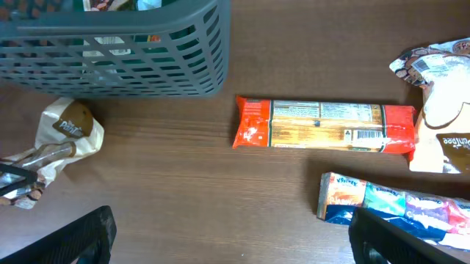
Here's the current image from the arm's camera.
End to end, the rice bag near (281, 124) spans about 277 mm.
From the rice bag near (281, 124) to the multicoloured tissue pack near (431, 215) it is 240 mm.
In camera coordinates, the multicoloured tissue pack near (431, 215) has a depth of 320 mm.
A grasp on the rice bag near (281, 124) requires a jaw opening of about 76 mm.
